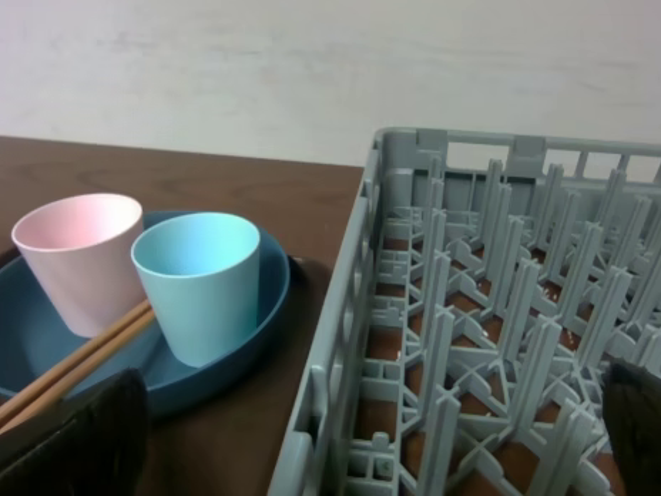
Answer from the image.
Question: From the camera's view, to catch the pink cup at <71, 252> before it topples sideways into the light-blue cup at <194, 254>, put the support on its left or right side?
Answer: right

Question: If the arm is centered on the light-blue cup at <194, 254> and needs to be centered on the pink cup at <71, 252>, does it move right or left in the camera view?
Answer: left

